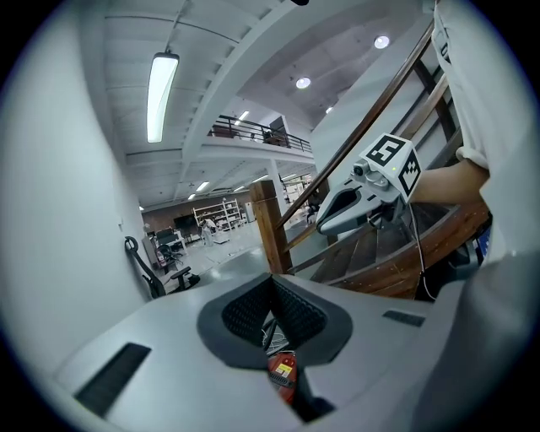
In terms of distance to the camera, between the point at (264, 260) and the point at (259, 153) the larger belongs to the point at (259, 153).
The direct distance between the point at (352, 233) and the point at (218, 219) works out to 5.5 metres.
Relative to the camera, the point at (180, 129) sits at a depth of 1.6 metres.
